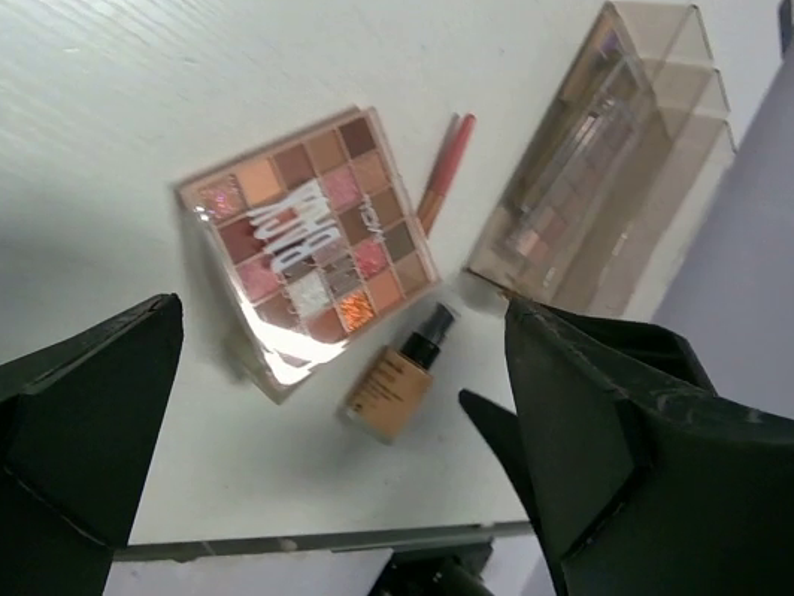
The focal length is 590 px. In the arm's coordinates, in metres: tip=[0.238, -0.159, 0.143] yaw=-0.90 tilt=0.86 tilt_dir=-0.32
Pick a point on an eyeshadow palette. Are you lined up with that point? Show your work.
Eyeshadow palette: at (318, 241)
Where the gripper would land if lowered vertically: (125, 182)
Gap right in the image: about 0.075 m
Gap up in the image: about -0.040 m
Image right, in the arm's axes = (cos(yaw), sin(yaw)) = (cos(-0.90), sin(-0.90)) = (0.622, -0.783)
Image up, in the arm's axes = (-sin(yaw), cos(yaw)) = (0.783, 0.622)
Move = gap right * image right + gap up * image up = 0.075 * (0.622, -0.783) + (-0.040) * (0.783, 0.622) = (0.015, -0.084) m
Target = tip + move = (0.238, -0.159) + (0.015, -0.084) = (0.253, -0.243) m
Distance to move = sqrt(0.015^2 + (-0.084)^2) = 0.085 m
Lined up (within 0.02 m)? 0.085 >= 0.02, so no
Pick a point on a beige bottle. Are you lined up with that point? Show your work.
Beige bottle: at (388, 393)
Where the gripper would land if lowered vertically: (125, 182)
Gap right in the image: about 0.126 m
Gap up in the image: about -0.163 m
Image right, in the arm's axes = (cos(yaw), sin(yaw)) = (cos(-0.90), sin(-0.90)) = (0.622, -0.783)
Image up, in the arm's axes = (-sin(yaw), cos(yaw)) = (0.783, 0.622)
Move = gap right * image right + gap up * image up = 0.126 * (0.622, -0.783) + (-0.163) * (0.783, 0.622) = (-0.049, -0.200) m
Target = tip + move = (0.238, -0.159) + (-0.049, -0.200) = (0.189, -0.359) m
Distance to move = sqrt((-0.049)^2 + (-0.200)^2) = 0.206 m
Lined up (within 0.02 m)? 0.206 >= 0.02, so no
